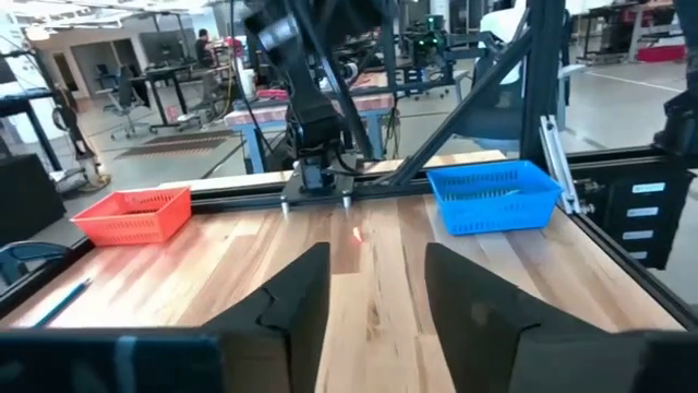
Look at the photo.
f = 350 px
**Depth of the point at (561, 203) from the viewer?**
50.0 cm

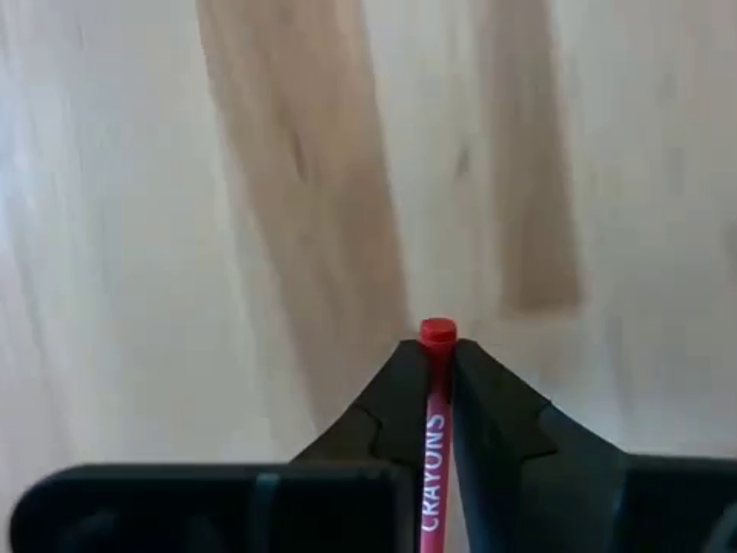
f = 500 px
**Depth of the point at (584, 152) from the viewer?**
11.7 cm

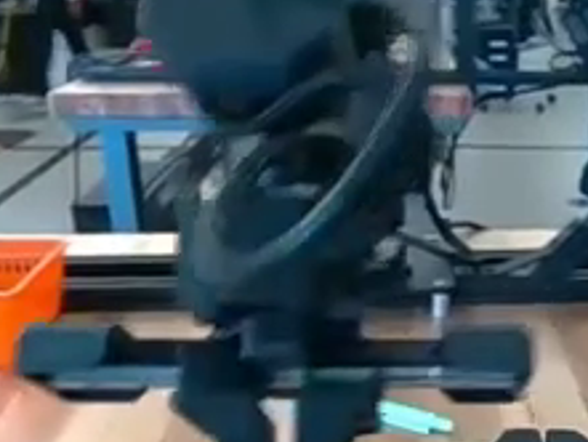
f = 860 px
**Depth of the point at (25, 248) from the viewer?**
69.5 cm

